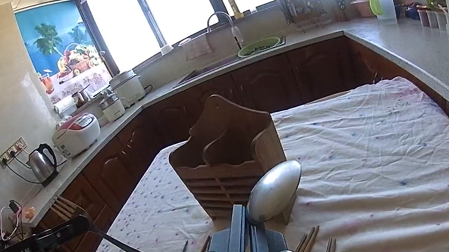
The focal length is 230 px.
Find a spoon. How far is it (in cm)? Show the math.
Location: (275, 189)
Edges: (249, 221), (298, 162)
Apparent size = √((298 − 249)² + (221 − 162)²) = 77 px
Real size ≈ 4.0 cm
Depth = focal length × real size / apparent size = 230 × 4.0 / 77 = 11.9 cm
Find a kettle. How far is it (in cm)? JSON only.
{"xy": [46, 170], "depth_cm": 103.2}
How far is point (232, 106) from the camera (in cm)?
31.1
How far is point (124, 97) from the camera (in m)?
1.630
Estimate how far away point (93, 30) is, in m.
1.893
